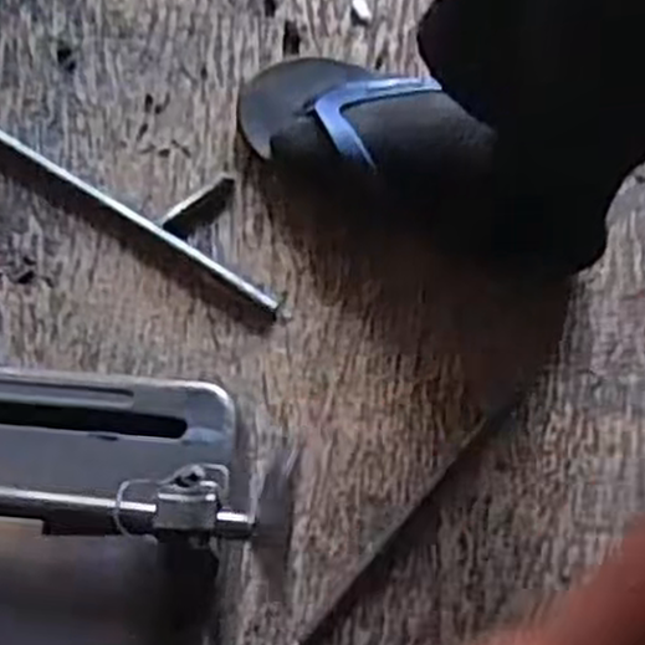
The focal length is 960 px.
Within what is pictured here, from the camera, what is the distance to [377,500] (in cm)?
65.1

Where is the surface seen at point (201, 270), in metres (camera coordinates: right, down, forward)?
(-0.087, -0.037, 0.689)

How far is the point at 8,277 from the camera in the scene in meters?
0.694

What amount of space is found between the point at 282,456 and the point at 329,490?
122mm

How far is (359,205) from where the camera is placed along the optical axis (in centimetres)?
67.9

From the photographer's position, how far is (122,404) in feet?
1.971

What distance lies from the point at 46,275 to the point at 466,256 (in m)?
0.303

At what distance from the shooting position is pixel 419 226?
676 mm

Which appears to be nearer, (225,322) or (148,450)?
(148,450)

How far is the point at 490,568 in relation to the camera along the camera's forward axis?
2.099 feet

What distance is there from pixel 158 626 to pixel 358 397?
0.212m

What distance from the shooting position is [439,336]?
2.257ft

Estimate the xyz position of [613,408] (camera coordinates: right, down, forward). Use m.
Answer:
(0.202, 0.060, 0.673)

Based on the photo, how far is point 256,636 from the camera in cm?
62.1

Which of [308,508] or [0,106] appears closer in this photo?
[308,508]

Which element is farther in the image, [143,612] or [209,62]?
[209,62]

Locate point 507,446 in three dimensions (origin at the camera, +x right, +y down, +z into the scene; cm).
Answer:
(12.8, 8.6, 66.3)

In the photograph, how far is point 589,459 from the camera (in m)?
0.659

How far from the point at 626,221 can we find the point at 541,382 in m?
0.137

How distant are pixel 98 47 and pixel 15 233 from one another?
0.529ft

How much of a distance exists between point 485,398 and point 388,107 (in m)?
0.213

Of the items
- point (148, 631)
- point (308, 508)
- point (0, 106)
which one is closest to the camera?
point (148, 631)

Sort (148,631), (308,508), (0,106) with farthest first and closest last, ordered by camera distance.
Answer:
1. (0,106)
2. (308,508)
3. (148,631)
